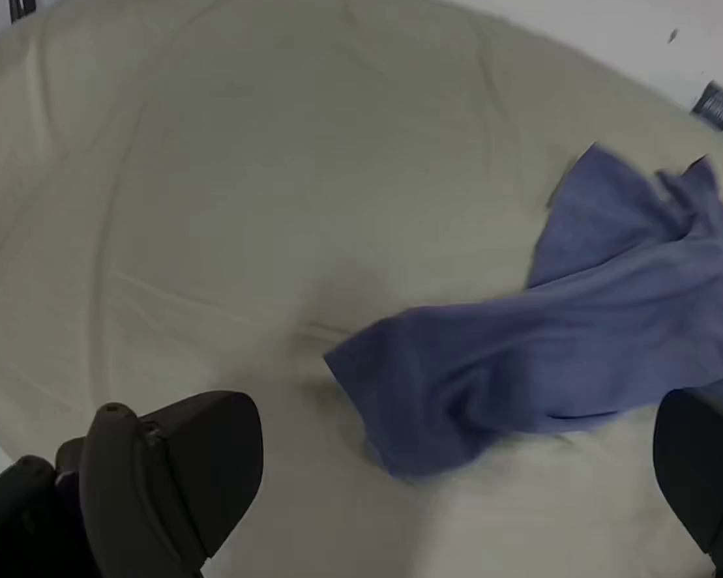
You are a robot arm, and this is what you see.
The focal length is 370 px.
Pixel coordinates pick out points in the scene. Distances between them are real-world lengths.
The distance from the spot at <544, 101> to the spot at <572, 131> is 8.0 cm.
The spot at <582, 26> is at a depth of 74.1 cm.
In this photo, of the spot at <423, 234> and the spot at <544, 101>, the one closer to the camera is the spot at <423, 234>.
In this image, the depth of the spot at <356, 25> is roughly 48.8 cm.
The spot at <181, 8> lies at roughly 44.6 cm from the camera.
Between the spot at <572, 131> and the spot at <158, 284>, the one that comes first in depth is the spot at <158, 284>.
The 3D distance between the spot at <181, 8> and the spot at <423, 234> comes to 55.6 cm.
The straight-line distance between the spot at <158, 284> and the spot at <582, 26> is 118.2 cm.
